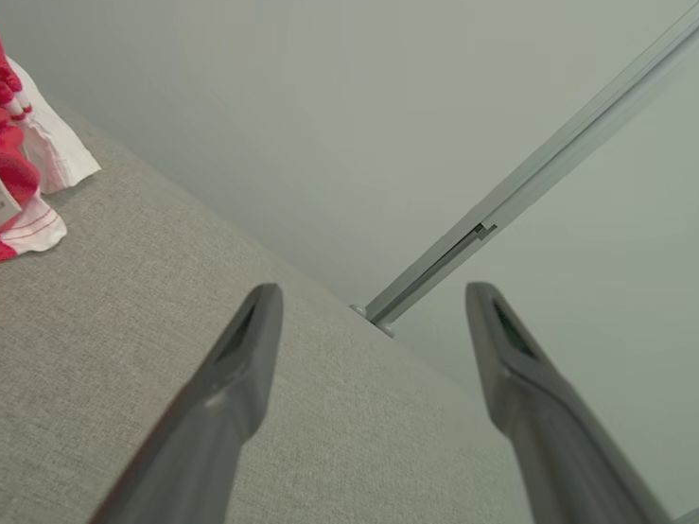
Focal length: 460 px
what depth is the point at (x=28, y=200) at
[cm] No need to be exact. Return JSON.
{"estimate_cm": 26}
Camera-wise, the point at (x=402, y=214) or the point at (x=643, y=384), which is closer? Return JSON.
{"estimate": "point at (x=402, y=214)"}
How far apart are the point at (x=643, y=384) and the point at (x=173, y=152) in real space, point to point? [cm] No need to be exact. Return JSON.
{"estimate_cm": 99}
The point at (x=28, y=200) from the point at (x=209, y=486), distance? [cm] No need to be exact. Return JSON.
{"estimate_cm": 25}
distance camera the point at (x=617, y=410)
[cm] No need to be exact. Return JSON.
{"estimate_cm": 95}
